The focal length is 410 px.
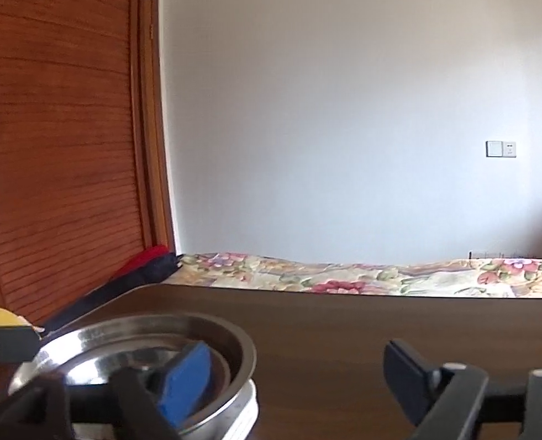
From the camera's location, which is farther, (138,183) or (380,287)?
(138,183)

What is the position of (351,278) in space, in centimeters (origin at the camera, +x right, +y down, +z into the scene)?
(27.2, 19.7, 135.8)

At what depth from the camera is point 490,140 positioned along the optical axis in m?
1.842

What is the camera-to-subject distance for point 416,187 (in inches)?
79.77

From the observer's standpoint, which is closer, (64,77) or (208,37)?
(64,77)

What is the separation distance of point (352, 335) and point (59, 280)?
969 mm

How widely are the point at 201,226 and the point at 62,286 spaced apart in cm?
146.2

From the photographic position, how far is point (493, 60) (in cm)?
176.3

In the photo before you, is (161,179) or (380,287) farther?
(161,179)

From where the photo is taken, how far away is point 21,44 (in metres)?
0.908

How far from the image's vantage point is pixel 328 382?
32.0cm

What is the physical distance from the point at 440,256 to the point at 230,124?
4.549ft

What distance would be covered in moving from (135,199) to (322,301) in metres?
1.085

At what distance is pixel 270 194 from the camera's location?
7.621ft

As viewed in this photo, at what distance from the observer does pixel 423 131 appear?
1.964 m

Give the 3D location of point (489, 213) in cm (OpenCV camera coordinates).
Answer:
(111.9, -4.9, 190.3)

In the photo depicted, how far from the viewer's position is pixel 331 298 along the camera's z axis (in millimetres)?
507
